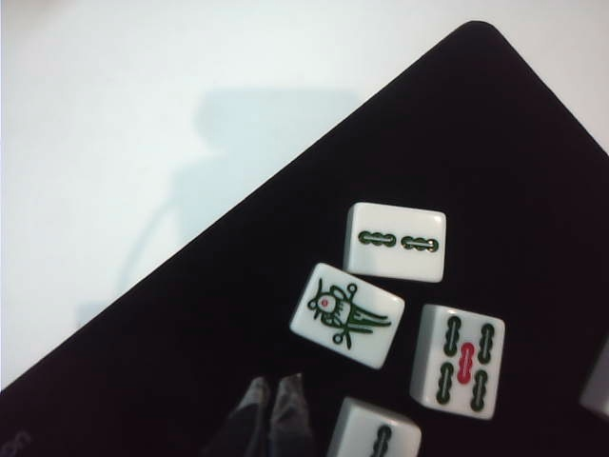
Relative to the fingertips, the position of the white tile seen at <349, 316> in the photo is higher.
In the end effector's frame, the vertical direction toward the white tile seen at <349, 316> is down.
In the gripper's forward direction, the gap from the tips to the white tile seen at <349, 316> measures 82 mm.
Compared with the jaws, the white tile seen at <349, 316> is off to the right.
